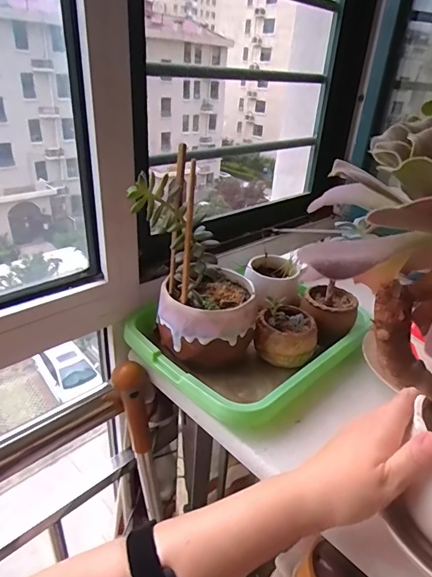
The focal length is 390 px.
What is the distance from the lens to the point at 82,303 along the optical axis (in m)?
0.51

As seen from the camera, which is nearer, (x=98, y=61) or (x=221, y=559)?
(x=221, y=559)

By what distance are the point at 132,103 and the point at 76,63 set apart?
0.225ft

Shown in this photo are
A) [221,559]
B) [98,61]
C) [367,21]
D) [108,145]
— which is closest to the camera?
[221,559]

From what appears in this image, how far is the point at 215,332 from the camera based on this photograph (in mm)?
468

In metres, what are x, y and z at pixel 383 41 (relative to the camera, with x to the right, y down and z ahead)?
(0.300, -0.442, 0.697)

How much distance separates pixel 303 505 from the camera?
29.2 centimetres

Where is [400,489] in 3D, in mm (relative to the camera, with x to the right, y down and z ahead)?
(137, 148, 287)

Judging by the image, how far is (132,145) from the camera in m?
0.47

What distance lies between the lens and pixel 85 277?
0.52 meters

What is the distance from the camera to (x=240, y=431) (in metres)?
0.43

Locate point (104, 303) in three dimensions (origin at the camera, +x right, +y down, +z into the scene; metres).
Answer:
(-0.154, 0.020, 0.536)

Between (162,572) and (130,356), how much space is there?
1.011 feet

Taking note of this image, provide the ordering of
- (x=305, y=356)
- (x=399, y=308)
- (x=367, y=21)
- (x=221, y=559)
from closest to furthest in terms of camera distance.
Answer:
(x=399, y=308) < (x=221, y=559) < (x=305, y=356) < (x=367, y=21)

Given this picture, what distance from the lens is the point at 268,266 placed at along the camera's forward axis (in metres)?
0.68

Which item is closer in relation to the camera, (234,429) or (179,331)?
(234,429)

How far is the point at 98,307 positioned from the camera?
532 millimetres

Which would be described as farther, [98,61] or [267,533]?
[98,61]

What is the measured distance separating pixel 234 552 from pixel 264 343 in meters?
0.27

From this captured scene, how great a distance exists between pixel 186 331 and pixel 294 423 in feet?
0.55

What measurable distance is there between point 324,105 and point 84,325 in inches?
26.05

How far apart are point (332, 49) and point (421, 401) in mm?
726

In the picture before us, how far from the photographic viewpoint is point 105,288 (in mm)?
528
